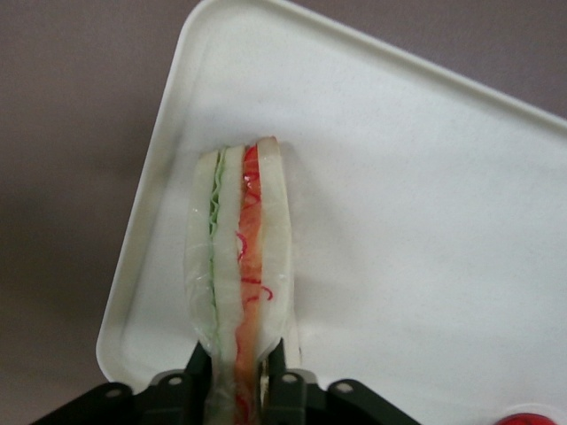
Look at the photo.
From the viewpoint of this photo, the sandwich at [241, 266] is 6 inches away.
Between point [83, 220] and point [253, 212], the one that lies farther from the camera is point [83, 220].
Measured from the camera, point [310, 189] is 8 inches away.
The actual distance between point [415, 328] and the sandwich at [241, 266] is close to 5 inches.
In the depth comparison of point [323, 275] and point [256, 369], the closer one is point [256, 369].
